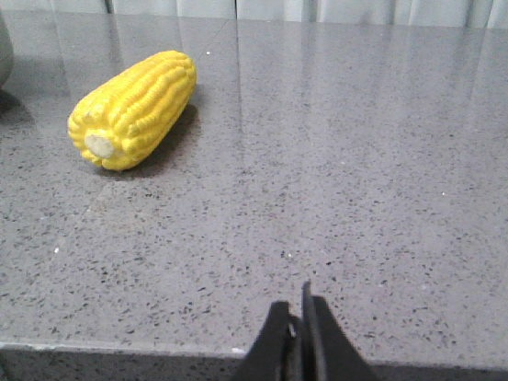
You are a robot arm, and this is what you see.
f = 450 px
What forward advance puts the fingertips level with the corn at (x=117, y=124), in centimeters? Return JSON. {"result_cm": 17.2}
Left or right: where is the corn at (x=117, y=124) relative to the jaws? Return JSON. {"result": "left"}
